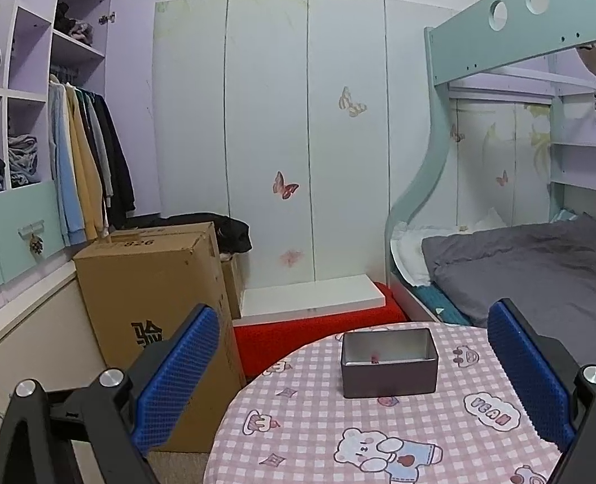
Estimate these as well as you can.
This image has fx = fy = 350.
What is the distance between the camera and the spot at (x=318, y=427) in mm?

438 mm

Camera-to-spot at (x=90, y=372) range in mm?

948 mm

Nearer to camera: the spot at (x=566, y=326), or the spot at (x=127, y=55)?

The spot at (x=566, y=326)

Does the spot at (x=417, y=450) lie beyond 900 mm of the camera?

No

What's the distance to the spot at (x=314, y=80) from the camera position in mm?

1516 mm

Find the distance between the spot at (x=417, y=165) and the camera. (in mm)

1663 mm

